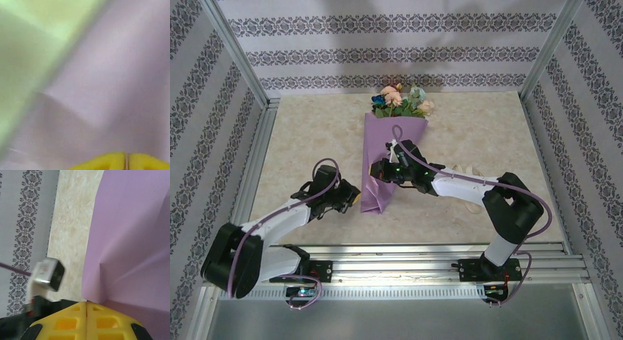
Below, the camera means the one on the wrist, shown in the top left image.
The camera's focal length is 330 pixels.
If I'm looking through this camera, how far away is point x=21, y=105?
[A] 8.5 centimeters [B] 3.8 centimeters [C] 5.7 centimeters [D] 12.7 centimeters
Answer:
D
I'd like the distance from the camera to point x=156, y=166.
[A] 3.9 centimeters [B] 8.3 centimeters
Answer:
B
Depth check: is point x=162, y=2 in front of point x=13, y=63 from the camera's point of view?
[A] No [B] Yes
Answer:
A
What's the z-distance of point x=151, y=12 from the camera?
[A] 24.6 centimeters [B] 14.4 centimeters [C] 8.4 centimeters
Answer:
B
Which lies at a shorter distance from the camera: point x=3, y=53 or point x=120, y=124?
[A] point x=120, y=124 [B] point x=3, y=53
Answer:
B
